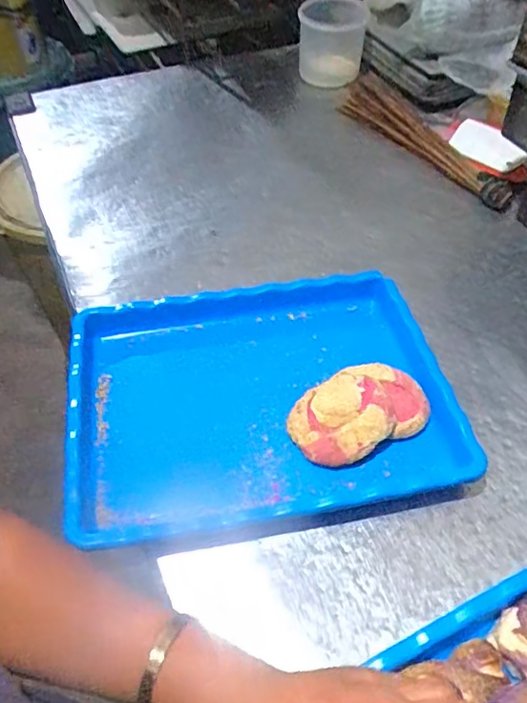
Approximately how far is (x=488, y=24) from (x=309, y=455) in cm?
74.0

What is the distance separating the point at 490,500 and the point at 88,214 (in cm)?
65.2

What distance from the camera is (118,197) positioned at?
81.9cm

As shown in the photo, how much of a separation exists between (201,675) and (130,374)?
33.4 centimetres

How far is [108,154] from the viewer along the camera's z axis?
0.89 m

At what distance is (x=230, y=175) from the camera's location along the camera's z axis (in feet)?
2.75

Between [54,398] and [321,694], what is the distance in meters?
1.58

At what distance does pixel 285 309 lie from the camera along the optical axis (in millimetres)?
646

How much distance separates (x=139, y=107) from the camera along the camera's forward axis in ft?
3.15

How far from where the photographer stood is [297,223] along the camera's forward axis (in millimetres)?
766

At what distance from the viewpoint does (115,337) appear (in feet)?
2.04

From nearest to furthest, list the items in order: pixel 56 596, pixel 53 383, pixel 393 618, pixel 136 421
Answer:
pixel 56 596 < pixel 393 618 < pixel 136 421 < pixel 53 383

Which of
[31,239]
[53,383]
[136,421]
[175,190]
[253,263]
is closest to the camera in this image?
[136,421]

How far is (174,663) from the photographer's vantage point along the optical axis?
12.66 inches

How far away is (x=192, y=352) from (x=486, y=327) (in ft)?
1.13

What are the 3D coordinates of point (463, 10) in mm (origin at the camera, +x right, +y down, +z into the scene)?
(298, -509, 798)

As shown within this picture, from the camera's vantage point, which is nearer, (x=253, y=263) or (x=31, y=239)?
(x=253, y=263)

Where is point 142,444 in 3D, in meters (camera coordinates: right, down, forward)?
(-0.120, 0.092, 0.532)

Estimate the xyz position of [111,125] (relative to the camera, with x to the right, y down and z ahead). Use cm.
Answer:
(-27.3, -40.4, 95.9)

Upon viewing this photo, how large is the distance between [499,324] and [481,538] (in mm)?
265

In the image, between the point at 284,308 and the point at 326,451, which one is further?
the point at 284,308

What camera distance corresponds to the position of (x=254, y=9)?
4.106ft

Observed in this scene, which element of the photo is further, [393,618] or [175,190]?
[175,190]
